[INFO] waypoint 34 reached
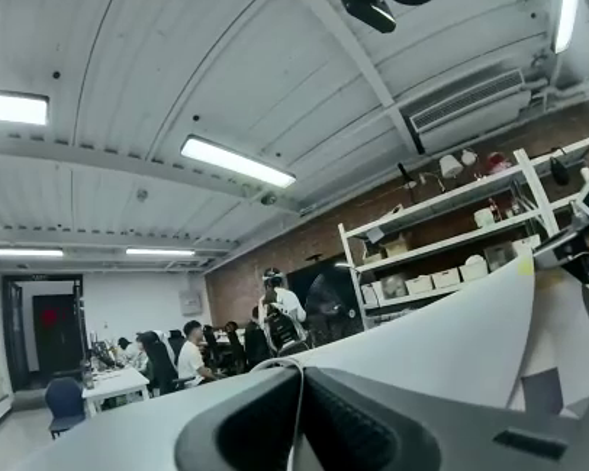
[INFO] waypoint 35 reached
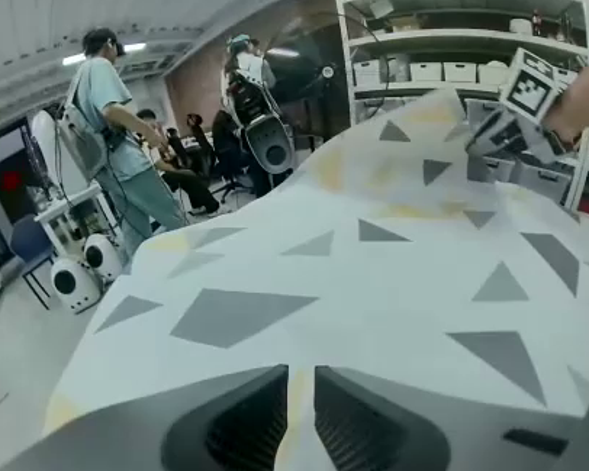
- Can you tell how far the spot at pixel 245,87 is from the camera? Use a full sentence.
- The spot at pixel 245,87 has a depth from the camera of 1.54 m.
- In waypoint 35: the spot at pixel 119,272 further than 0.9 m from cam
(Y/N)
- Y
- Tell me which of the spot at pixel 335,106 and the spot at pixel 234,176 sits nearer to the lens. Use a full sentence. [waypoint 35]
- Comparing the spot at pixel 335,106 and the spot at pixel 234,176, the smaller distance from the camera belongs to the spot at pixel 335,106.
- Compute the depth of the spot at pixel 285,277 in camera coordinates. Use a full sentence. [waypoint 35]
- The spot at pixel 285,277 is at a depth of 0.17 m.
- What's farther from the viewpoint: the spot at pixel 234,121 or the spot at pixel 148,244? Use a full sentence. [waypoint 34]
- Ranking the spot at pixel 234,121 and the spot at pixel 148,244 by depth, the farther comes out as the spot at pixel 148,244.
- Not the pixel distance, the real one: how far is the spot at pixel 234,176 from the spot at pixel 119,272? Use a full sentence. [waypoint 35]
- As the crow flies, the spot at pixel 234,176 to the spot at pixel 119,272 is 1.83 m.
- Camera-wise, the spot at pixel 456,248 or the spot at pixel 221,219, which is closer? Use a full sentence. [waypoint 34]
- Between the spot at pixel 456,248 and the spot at pixel 221,219, the lens is nearest to the spot at pixel 456,248.
